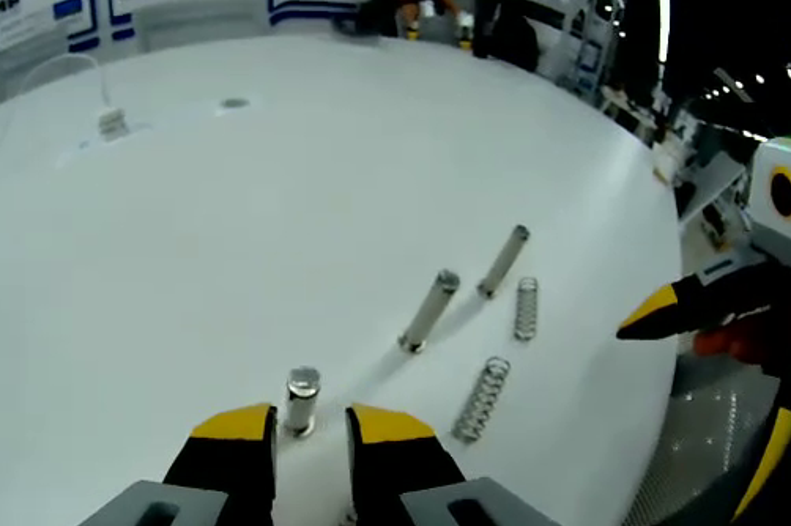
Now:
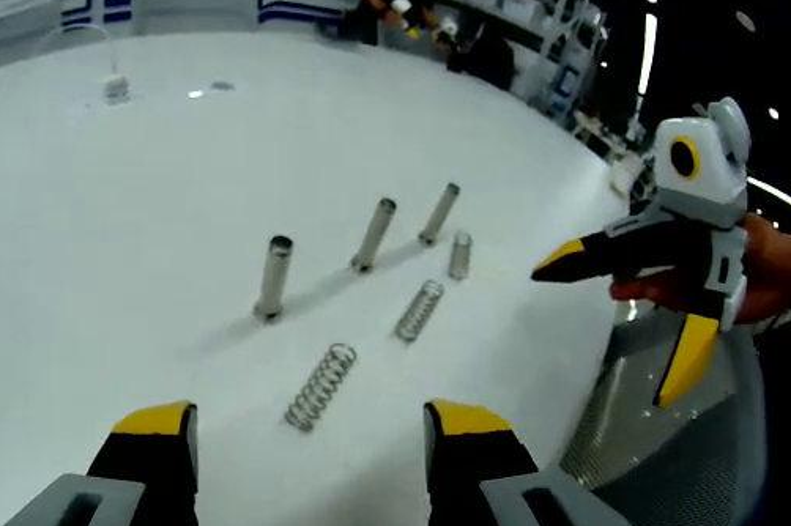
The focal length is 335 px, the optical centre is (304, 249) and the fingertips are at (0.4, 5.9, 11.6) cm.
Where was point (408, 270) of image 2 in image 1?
[468, 336]
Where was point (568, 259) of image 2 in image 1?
[658, 313]
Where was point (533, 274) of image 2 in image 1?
[618, 332]
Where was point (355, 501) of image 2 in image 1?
out of view
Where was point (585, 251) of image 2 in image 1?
[677, 303]
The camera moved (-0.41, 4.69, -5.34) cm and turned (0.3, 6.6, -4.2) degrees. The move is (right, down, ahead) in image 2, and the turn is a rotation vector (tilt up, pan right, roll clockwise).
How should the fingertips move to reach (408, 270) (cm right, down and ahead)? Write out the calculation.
Match in image 1: (468, 336)
Lens distortion: too large to triangulate
Depth by eye ~ 25.0 cm
Right of the camera ~ 8.0 cm
Down from the camera ~ 1.6 cm
Offset = (right, down, depth) - fingertips = (8.0, 1.6, 25.0) - (0.4, 5.9, 11.6) = (7.6, -4.3, 13.4) cm
Between the fingers? no
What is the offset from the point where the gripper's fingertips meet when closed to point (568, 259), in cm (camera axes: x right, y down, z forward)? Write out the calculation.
Match in image 1: (658, 313)
Lens distortion: too large to triangulate
Depth by eye ~ 18.8 cm
Right of the camera ~ 19.1 cm
Down from the camera ~ 0.7 cm
Offset = (right, down, depth) - fingertips = (19.1, 0.7, 18.8) - (0.4, 5.9, 11.6) = (18.7, -5.2, 7.2) cm
Between the fingers? no
